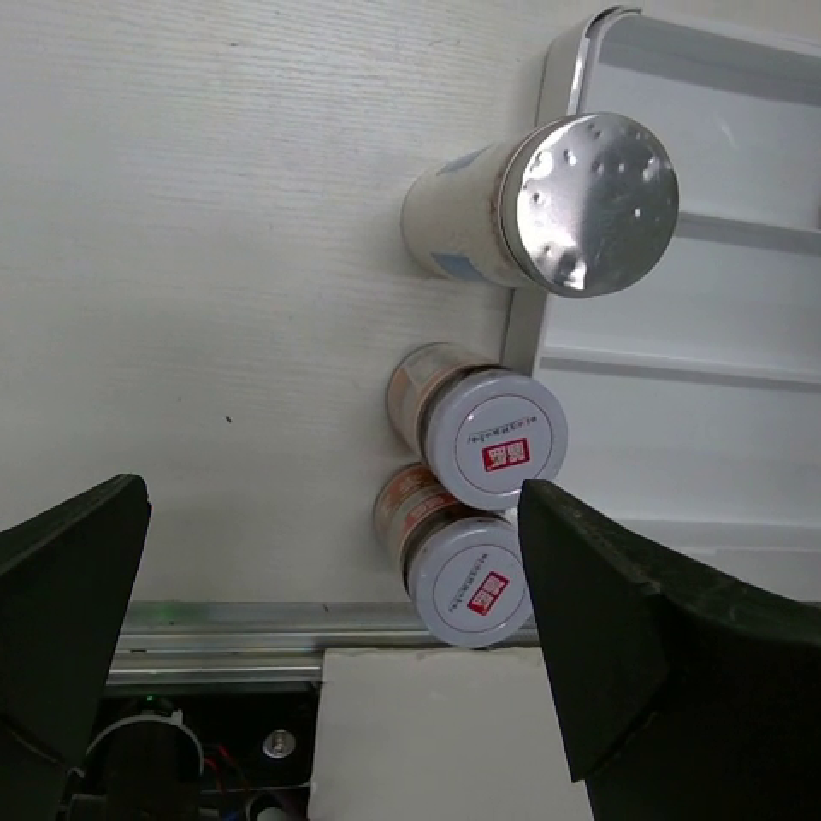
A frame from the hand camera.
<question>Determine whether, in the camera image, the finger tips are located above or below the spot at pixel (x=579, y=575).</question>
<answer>In the camera image, the finger tips are above the spot at pixel (x=579, y=575).</answer>
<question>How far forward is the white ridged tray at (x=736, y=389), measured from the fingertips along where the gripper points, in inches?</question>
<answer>About 7.5 inches.</answer>
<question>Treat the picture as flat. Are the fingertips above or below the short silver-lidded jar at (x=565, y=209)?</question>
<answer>In the picture, the fingertips are below the short silver-lidded jar at (x=565, y=209).</answer>
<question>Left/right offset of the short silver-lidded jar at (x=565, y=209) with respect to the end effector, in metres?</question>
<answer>For the short silver-lidded jar at (x=565, y=209): 0.072 metres to the right.</answer>
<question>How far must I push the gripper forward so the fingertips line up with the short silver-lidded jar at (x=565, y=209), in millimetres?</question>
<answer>104 millimetres more.</answer>
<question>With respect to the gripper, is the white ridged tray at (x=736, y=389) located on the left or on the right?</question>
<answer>Right.</answer>
